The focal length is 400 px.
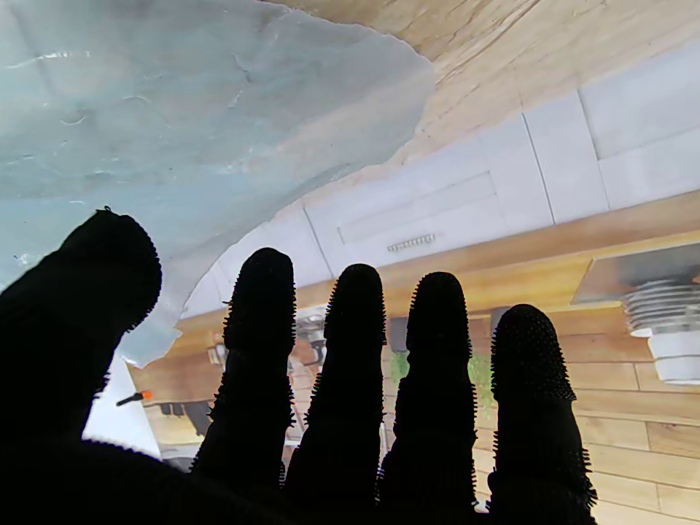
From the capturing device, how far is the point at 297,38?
146 millimetres

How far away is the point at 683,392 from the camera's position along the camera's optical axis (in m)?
0.357

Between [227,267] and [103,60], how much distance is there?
2.464 feet

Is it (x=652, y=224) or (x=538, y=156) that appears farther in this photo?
(x=538, y=156)

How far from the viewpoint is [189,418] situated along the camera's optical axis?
40.34 inches

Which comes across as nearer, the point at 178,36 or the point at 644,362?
the point at 178,36

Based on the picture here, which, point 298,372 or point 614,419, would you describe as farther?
point 298,372

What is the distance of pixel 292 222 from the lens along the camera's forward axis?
27.20 inches

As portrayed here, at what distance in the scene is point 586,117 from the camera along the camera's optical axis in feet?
1.261

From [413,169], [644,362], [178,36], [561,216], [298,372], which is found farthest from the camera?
[298,372]

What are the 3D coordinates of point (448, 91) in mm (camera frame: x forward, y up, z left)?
(263, 110, -63)

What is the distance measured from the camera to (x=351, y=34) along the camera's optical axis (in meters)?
0.156

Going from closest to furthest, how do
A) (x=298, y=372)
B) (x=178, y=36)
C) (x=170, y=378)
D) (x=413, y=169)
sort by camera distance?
1. (x=178, y=36)
2. (x=413, y=169)
3. (x=298, y=372)
4. (x=170, y=378)

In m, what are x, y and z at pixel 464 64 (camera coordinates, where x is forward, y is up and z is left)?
(0.222, 0.107, -0.061)

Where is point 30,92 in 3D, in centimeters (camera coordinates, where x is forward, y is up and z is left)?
(12.7, 5.6, 10.4)

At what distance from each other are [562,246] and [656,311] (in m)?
0.100

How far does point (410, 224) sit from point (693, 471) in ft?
1.227

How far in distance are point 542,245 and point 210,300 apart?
71.1 centimetres

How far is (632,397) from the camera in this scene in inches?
15.03

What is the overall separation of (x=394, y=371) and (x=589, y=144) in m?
0.384

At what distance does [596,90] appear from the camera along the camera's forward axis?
37.4 centimetres

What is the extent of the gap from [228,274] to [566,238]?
0.650 metres

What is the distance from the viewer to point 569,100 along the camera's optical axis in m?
0.390
